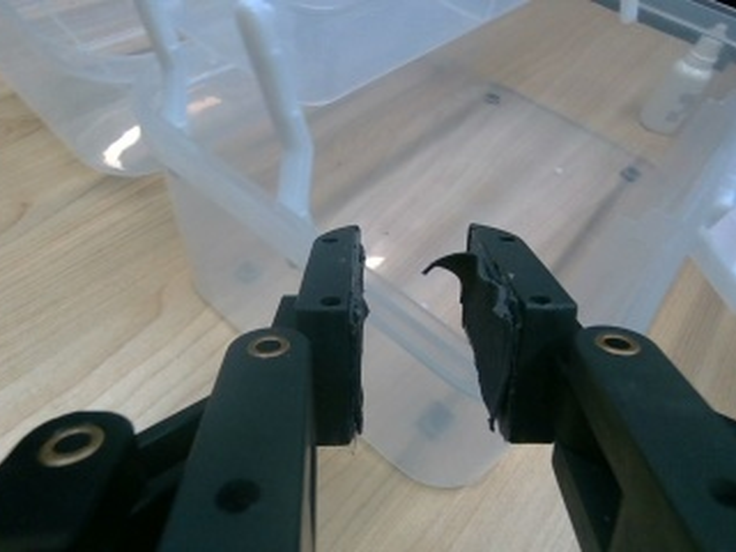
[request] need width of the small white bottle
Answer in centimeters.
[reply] The breadth of the small white bottle is about 2.9 cm.
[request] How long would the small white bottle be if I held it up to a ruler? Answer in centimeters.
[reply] The longest visible dimension of the small white bottle is 8.8 cm.
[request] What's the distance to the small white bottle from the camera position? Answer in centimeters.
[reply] In camera coordinates, the small white bottle has a depth of 38.6 cm.
